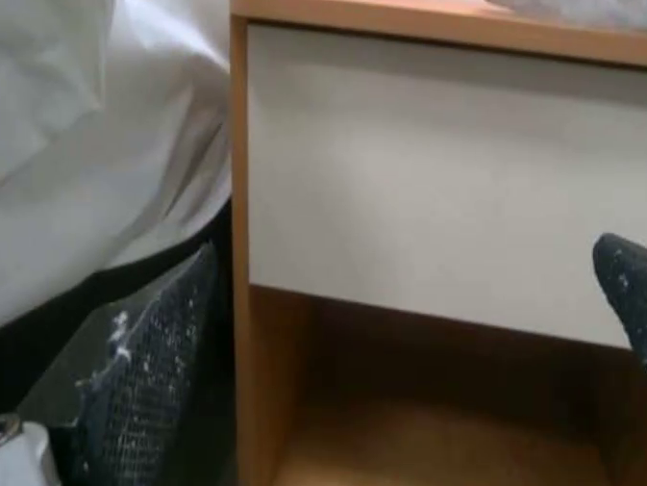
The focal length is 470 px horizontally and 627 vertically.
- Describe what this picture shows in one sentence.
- A gripper with dark, textured fingers is in front of a small wooden cabinet that has a pale front panel above an empty-looking open shelf, with crumpled white material to the left.
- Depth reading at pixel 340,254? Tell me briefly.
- Somewhere near 35.6 cm.
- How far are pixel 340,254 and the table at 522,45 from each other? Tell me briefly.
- Roughly 16.8 cm.
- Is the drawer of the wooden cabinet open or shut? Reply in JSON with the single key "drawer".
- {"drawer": "shut"}
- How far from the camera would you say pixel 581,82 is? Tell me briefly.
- Depth: 28.2 cm.
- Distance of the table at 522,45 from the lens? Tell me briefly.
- Somewhere near 27.4 cm.
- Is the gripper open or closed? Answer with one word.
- Open
